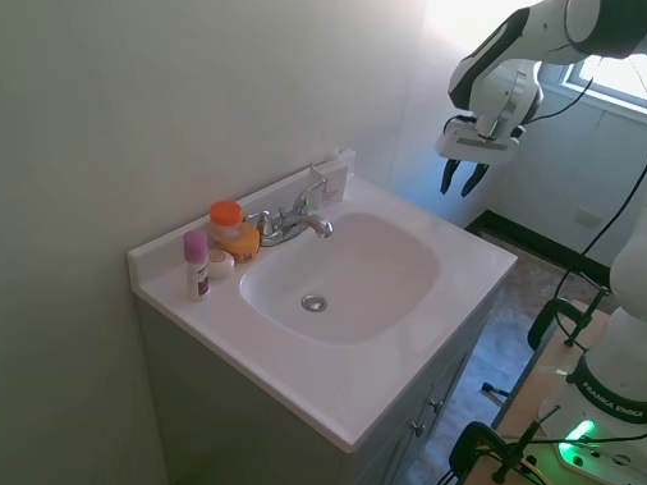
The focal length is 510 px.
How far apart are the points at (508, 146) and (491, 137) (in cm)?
7.3
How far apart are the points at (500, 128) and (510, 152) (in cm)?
10.5
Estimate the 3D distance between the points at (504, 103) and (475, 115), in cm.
13.7
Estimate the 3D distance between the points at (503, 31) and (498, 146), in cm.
34.6
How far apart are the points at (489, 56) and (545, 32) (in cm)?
11.3
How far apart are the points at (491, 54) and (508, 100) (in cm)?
12.4
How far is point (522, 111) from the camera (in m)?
0.975
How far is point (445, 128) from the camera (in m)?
1.106
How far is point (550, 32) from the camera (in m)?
0.769
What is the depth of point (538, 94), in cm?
96.2
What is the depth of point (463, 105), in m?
0.991
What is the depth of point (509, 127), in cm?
110.5
